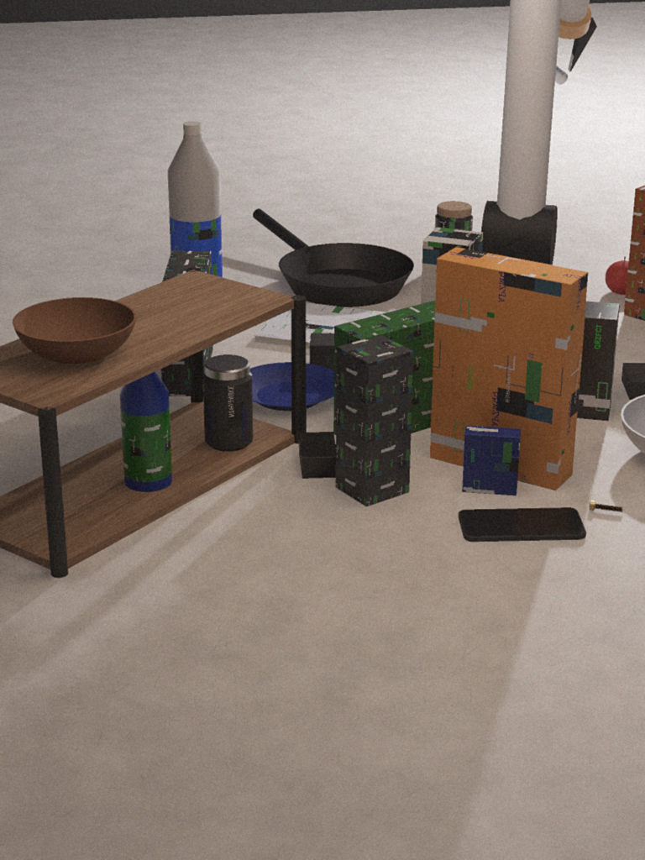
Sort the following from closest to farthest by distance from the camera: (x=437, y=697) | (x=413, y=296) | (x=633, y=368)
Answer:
(x=437, y=697), (x=633, y=368), (x=413, y=296)

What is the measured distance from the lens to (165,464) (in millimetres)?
2042

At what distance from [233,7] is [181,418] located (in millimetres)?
3206

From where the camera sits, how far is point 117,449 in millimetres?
2161

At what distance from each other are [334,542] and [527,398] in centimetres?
32.7

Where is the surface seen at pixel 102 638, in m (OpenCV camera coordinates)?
(-0.246, 0.233, 1.750)

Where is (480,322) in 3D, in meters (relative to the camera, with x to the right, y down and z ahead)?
(0.206, -0.141, 2.044)

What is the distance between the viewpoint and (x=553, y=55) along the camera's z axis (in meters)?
2.459

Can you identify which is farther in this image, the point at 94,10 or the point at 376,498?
the point at 94,10

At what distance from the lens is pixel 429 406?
2.240 meters

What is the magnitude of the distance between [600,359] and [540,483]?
25.6 cm

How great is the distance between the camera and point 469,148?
11.995ft

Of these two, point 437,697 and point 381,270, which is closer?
point 437,697

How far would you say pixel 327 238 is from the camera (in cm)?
304.2

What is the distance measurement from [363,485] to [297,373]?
0.218 metres

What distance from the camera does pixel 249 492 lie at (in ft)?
6.798

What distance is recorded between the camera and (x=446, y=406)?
6.958 ft
